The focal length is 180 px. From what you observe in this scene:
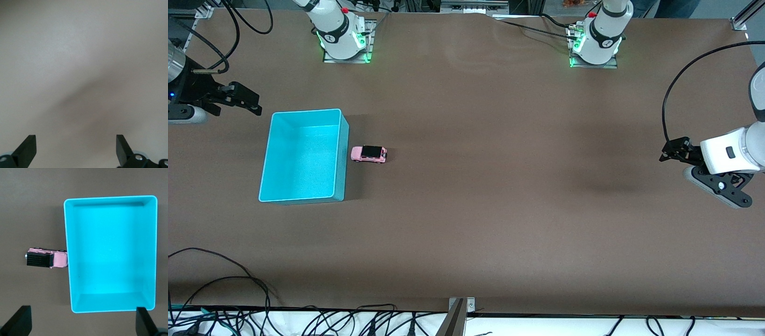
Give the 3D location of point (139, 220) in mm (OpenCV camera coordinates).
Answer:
(171, -96, 536)

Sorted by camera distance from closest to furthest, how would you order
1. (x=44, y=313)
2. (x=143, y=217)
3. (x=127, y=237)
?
1. (x=143, y=217)
2. (x=127, y=237)
3. (x=44, y=313)

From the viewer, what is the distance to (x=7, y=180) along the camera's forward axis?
555mm

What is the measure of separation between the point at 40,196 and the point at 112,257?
0.968ft

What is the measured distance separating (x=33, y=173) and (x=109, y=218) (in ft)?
0.89

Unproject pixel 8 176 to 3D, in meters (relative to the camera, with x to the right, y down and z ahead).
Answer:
(-0.228, -0.230, 0.552)

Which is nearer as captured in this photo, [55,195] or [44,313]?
[55,195]

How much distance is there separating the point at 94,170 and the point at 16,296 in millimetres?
487

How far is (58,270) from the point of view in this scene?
1.969ft

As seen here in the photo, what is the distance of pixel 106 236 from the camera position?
1.838 feet

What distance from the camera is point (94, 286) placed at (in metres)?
0.59

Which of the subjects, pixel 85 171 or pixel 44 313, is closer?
pixel 85 171

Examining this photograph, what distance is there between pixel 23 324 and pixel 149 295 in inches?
17.96

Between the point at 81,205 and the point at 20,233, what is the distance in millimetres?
216

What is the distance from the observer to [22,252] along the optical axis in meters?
0.60

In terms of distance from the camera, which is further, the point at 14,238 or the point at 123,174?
the point at 14,238

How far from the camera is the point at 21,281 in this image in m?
0.62

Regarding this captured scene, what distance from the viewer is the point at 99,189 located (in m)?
0.54

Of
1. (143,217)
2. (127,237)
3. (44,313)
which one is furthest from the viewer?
(44,313)

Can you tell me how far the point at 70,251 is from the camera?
1.680 ft

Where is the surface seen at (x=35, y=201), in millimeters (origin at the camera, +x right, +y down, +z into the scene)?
(-149, -157, 561)

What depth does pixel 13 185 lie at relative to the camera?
55.6cm

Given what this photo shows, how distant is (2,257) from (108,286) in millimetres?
360
